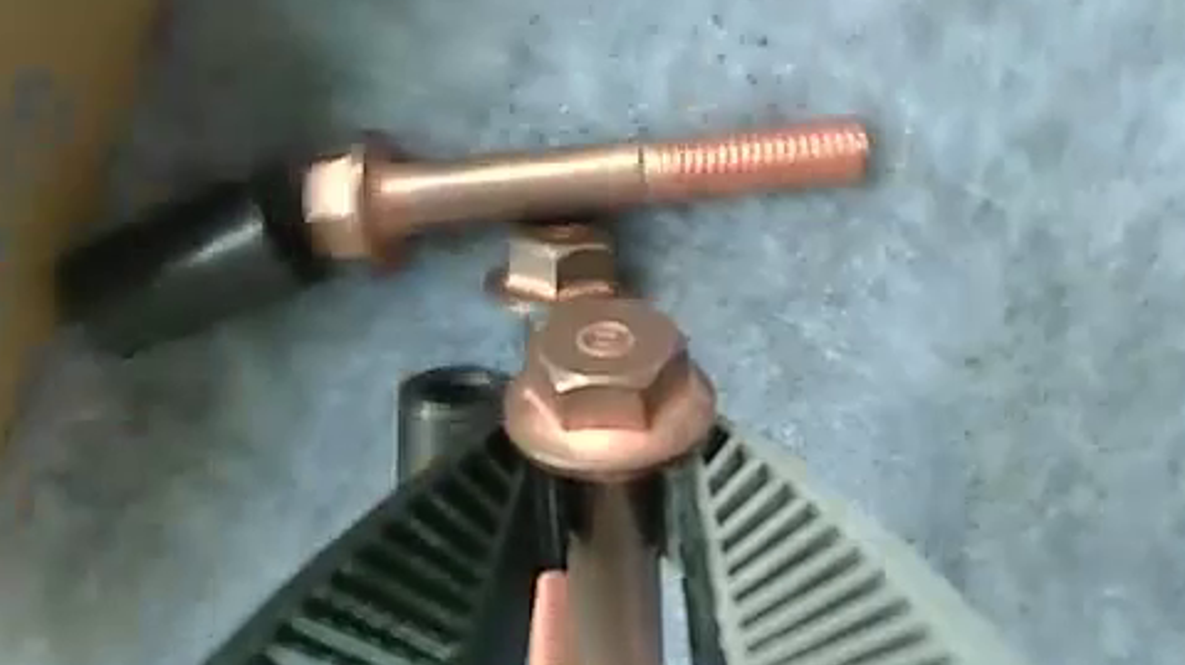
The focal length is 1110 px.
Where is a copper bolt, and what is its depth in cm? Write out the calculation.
Location: (369, 199)
Edge pixels: (305, 204), (858, 182)
Apparent size = √((858 - 305)² + (204 - 182)²) = 553 px
Actual size ≈ 8.0 cm
Depth = focal length × actual size / apparent size = 1110 × 8.0 / 553 = 16.1 cm
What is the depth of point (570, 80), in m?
0.166
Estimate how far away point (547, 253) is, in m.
0.163
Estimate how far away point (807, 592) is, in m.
0.097
